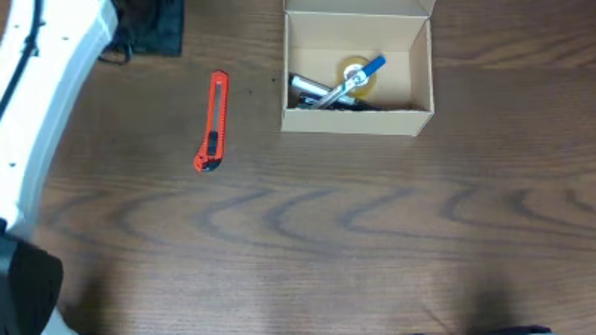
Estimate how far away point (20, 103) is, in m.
0.44
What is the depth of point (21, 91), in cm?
44.3
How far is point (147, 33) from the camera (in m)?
0.65
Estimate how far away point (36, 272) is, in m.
0.45
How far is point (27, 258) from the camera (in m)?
0.43
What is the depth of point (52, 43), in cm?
45.7
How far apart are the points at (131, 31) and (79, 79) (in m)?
0.14
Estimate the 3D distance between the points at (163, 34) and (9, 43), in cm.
22.0
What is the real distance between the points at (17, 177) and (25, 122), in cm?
3.6
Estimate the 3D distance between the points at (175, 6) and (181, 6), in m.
0.006
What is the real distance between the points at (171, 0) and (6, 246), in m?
0.33
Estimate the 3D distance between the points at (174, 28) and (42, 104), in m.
0.24
